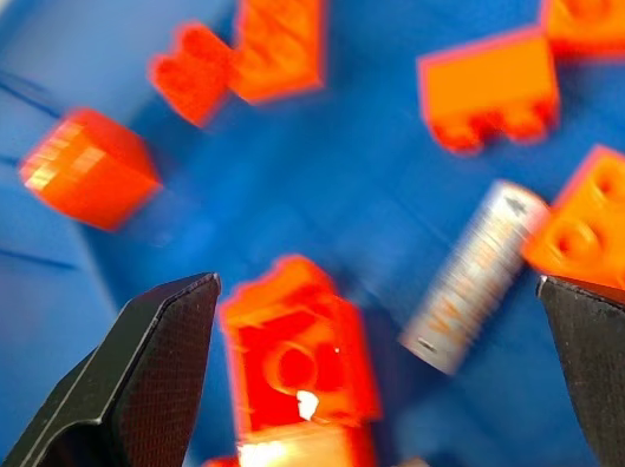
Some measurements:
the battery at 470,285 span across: 1.5 centimeters
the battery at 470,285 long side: 4.6 centimeters
